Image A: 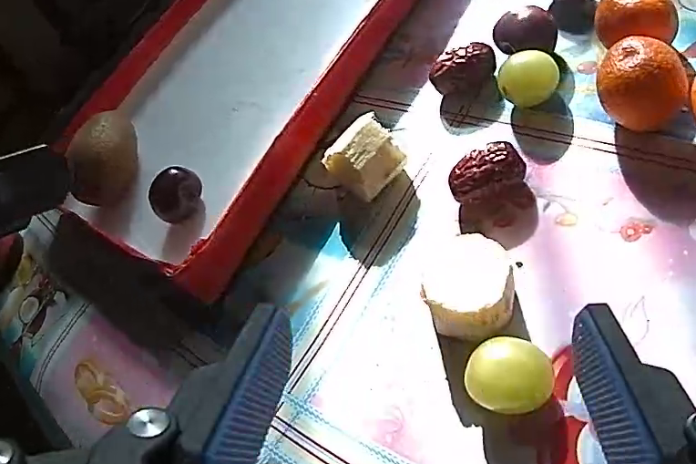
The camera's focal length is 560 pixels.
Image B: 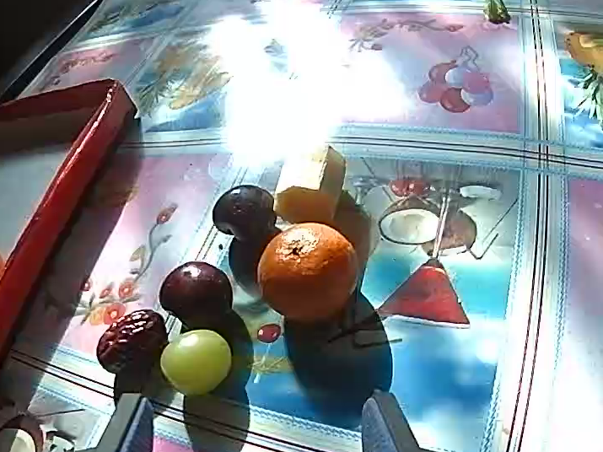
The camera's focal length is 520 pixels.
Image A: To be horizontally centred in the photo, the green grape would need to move left.
